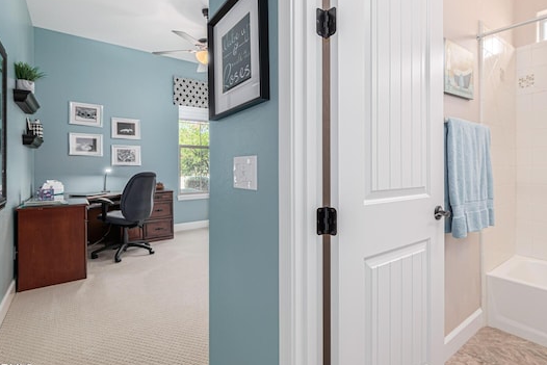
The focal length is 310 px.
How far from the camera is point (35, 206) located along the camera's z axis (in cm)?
299

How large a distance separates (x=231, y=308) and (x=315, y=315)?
52cm

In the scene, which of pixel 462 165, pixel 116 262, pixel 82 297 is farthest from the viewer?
pixel 116 262

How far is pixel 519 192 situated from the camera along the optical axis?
252cm

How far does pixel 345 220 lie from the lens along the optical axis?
3.14 feet

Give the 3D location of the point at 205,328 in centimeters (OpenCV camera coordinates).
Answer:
(-46, 100, 224)

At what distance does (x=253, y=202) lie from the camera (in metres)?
1.15

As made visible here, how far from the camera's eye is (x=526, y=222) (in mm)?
2490

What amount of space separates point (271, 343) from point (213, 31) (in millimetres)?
1287

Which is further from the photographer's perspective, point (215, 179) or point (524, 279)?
point (524, 279)

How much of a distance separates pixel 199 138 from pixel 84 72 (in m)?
1.86

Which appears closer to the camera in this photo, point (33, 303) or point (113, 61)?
point (33, 303)

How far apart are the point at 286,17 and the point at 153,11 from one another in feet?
11.1

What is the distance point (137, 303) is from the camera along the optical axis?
8.73 ft

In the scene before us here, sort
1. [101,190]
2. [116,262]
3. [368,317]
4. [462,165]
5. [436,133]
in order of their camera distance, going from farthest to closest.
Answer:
[101,190] → [116,262] → [462,165] → [436,133] → [368,317]

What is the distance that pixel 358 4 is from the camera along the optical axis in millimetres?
956

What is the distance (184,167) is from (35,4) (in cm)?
276

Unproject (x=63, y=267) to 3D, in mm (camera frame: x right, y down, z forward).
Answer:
(-1971, 798, 3114)

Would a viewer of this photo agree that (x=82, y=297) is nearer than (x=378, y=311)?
No

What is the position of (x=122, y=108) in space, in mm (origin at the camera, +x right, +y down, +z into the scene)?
(-2228, -1105, 4697)

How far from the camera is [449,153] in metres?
1.60

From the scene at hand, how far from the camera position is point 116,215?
12.9 feet

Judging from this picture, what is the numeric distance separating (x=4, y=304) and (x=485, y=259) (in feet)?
11.7
